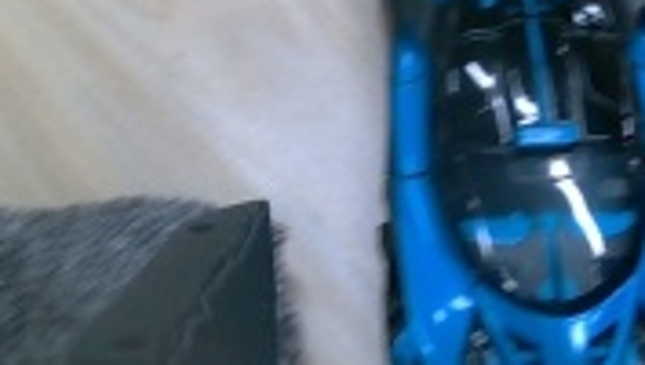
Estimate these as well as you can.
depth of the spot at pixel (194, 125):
20.8 cm
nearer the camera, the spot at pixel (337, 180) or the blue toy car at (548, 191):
the blue toy car at (548, 191)
